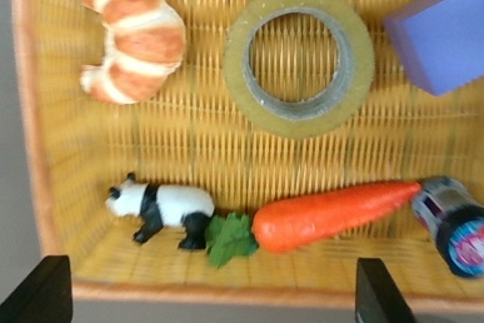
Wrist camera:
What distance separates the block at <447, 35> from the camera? Somewhere near 33.3 centimeters.
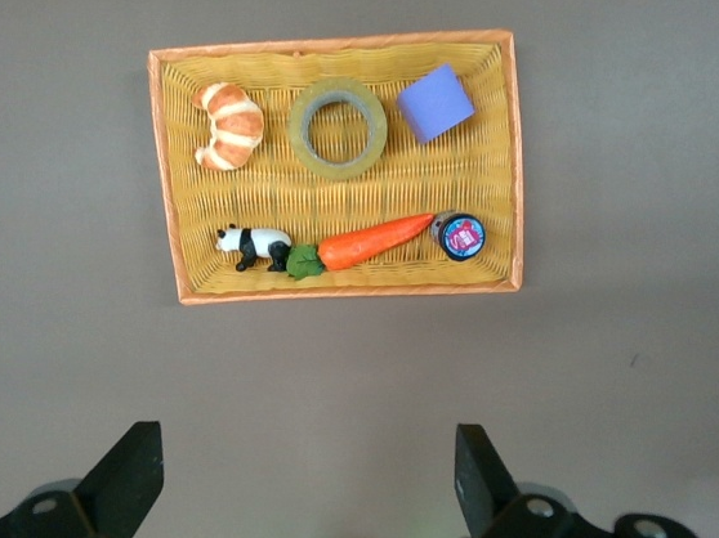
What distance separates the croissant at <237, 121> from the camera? Somewhere near 56.0 centimeters.
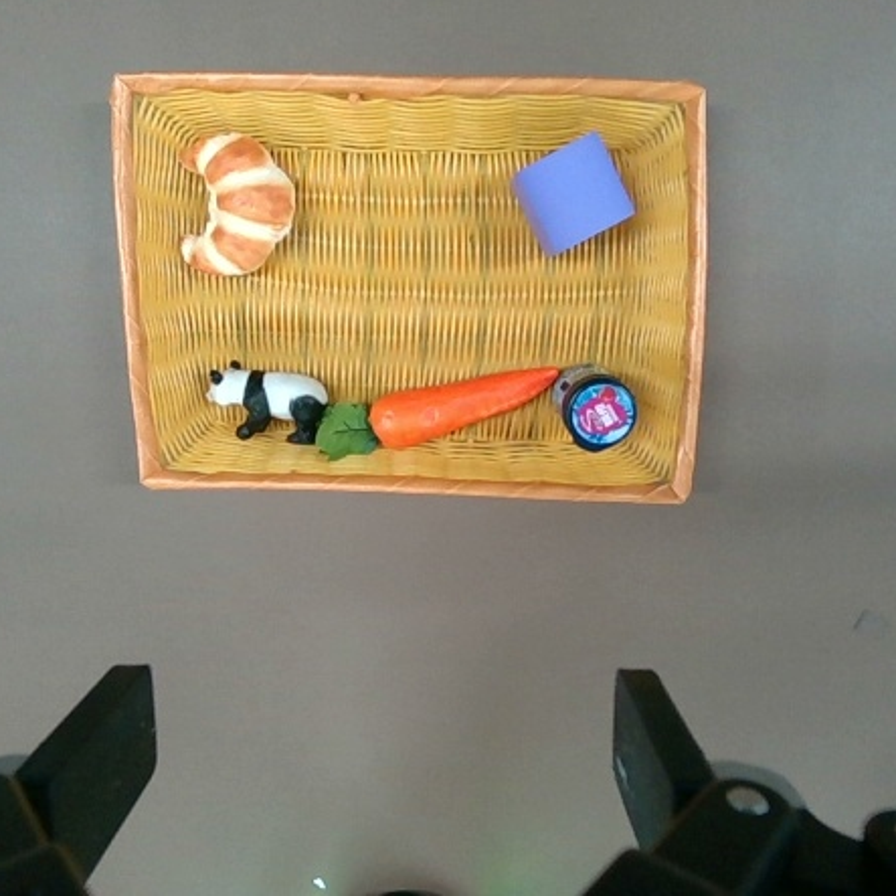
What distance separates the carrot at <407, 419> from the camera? Somewhere near 57.9 centimeters.
